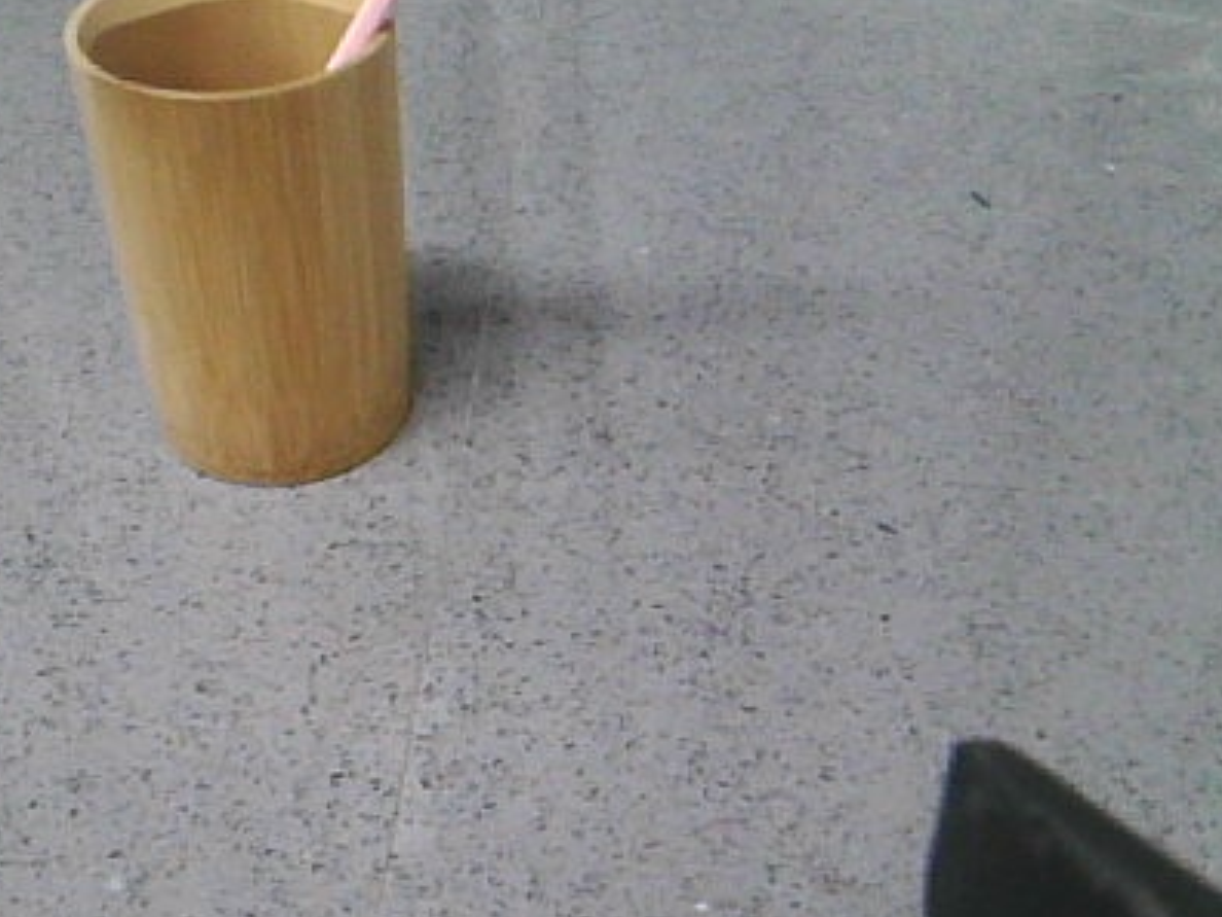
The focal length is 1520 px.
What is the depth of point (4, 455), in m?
0.453
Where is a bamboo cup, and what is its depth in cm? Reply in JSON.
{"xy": [245, 162], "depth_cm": 36.3}
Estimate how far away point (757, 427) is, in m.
0.455
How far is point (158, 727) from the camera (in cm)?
37.9
